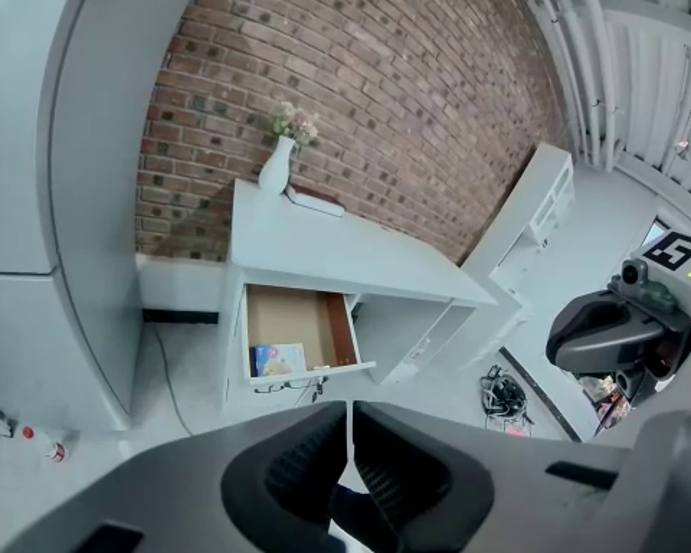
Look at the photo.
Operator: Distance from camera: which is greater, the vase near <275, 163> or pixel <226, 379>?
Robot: I'd go with the vase near <275, 163>.
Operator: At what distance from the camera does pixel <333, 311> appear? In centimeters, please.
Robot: 69.6 cm from the camera.
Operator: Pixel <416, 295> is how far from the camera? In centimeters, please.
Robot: The depth is 71.7 cm.
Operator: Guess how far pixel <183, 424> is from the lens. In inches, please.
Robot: I'd estimate 25.4 in.
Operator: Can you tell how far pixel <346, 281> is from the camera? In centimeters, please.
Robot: Roughly 52.5 cm from the viewpoint.
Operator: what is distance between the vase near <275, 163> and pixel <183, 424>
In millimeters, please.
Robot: I get 1094 mm.
